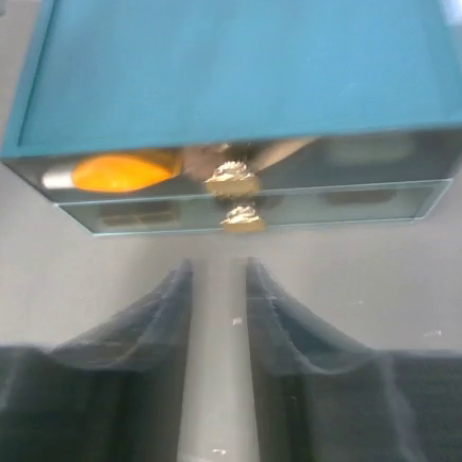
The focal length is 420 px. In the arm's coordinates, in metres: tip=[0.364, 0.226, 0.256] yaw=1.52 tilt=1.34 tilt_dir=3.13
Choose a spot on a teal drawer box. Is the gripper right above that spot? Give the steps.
Teal drawer box: pixel (172, 51)
Going straight down, the gripper lands at: (263, 358)
Gap right in the picture ≈ -0.052 m
Gap up in the picture ≈ 0.205 m
Picture right, in the arm's axes = (cos(yaw), sin(yaw)) = (cos(1.52), sin(1.52)) = (0.051, 0.999)
Picture up, in the arm's axes = (-sin(yaw), cos(yaw)) = (-0.999, 0.051)
Move = gap right × picture right + gap up × picture up = -0.052 × (0.051, 0.999) + 0.205 × (-0.999, 0.051) = (-0.207, -0.041) m
Target = tip + move = (0.364, 0.226) + (-0.207, -0.041) = (0.157, 0.185) m
Distance to move = √((-0.207)² + (-0.041)²) = 0.211 m
Lined up (within 0.02 m)? 0.211 ≥ 0.02, so no
